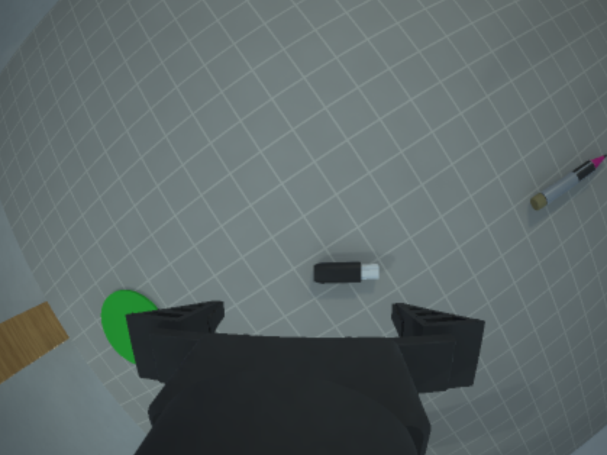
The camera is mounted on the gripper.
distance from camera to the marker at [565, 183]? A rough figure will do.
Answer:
That's 25 centimeters.
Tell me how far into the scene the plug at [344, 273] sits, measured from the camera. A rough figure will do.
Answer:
Looks like 28 centimeters.
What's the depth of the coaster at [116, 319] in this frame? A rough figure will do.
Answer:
That's 32 centimeters.
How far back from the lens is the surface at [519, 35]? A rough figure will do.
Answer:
Somewhere near 24 centimeters.
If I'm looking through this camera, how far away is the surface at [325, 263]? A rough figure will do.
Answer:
28 centimeters or so.
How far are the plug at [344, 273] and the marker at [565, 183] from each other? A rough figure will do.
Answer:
It's about 23 centimeters.
